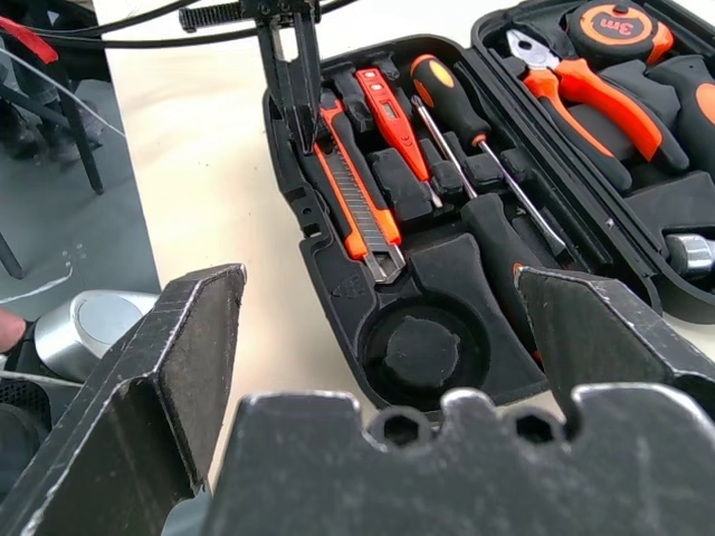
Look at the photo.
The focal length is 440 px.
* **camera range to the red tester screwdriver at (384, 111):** 27.7 cm
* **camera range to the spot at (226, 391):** 8.6 cm
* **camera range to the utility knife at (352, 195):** 24.6 cm
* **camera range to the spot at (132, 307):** 40.6 cm
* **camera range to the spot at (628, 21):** 29.4 cm
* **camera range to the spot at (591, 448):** 4.4 cm
